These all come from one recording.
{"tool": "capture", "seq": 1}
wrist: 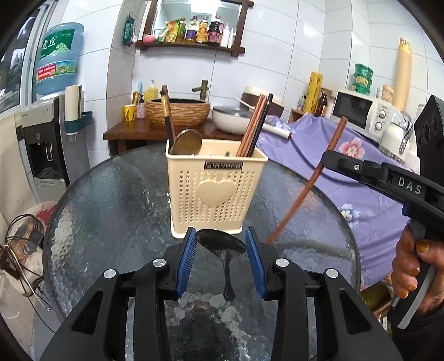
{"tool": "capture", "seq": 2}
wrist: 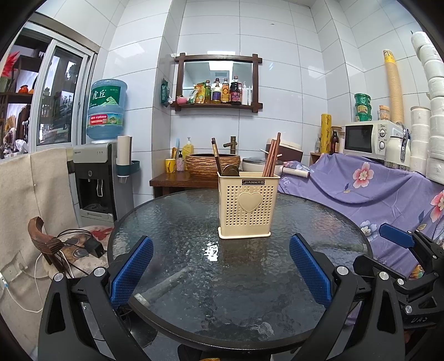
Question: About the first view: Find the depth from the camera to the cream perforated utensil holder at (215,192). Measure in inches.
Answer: 9.7

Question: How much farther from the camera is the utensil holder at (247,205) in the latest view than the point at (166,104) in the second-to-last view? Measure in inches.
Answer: 6.7

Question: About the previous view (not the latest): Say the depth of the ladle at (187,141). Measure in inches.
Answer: 9.8

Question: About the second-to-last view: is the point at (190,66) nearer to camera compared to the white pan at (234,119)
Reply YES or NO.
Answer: NO

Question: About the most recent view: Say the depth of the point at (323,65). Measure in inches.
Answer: 47.2

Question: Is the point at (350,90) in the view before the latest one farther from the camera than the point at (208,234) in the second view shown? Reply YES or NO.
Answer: YES

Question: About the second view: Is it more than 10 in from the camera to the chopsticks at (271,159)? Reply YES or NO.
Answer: YES

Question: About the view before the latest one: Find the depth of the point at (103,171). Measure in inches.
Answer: 16.7

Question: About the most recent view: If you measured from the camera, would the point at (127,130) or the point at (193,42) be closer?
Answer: point at (127,130)

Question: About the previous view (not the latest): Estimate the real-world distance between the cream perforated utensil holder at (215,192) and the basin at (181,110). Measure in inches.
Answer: 26.9

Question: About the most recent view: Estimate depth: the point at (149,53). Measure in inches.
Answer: 34.0

